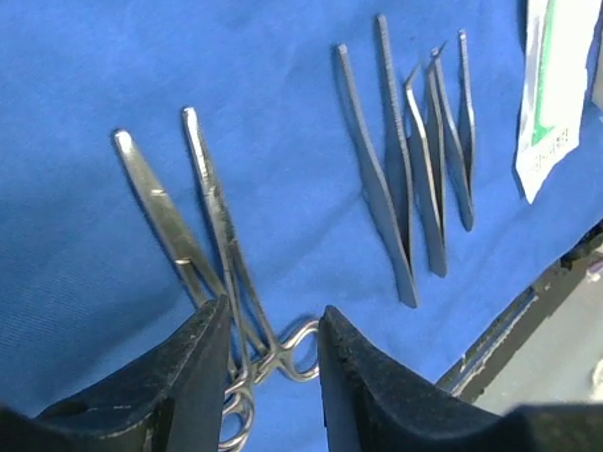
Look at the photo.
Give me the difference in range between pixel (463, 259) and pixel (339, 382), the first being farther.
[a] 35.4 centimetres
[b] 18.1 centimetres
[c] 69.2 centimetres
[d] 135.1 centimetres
b

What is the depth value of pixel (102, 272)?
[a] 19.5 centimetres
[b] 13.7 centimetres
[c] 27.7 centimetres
b

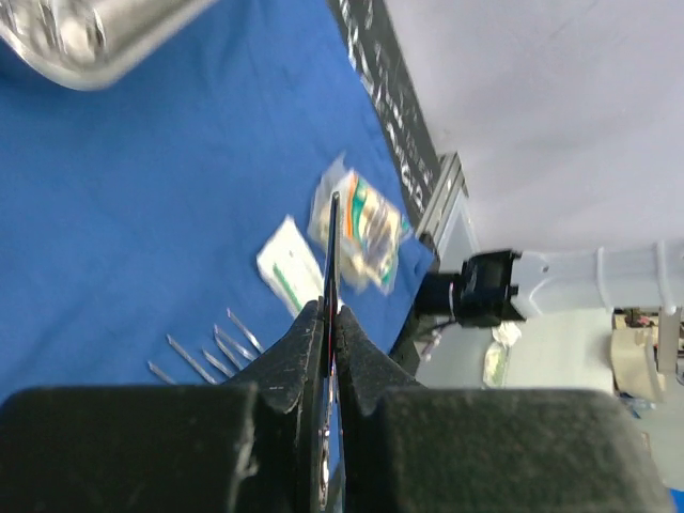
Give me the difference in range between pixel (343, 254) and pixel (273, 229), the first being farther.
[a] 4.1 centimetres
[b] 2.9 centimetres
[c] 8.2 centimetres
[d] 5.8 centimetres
d

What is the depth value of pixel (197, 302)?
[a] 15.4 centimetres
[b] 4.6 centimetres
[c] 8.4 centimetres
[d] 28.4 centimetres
d

